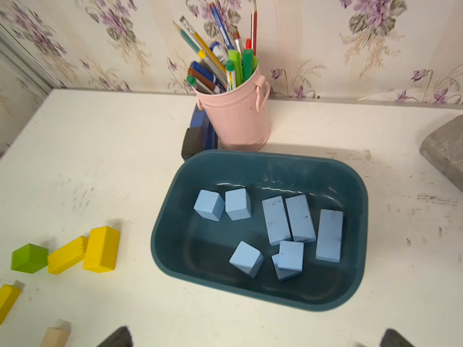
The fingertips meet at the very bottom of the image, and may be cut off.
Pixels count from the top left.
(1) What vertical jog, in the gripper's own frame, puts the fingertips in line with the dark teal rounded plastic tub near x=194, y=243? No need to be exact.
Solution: 11 centimeters down
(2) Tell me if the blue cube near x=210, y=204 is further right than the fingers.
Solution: no
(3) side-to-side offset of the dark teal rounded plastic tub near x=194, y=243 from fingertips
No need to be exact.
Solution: 9 centimeters left
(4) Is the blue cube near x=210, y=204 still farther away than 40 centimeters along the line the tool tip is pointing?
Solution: no
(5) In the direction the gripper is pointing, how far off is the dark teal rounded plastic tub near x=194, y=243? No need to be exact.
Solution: 22 centimeters
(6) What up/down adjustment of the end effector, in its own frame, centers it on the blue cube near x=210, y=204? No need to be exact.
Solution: 6 centimeters down
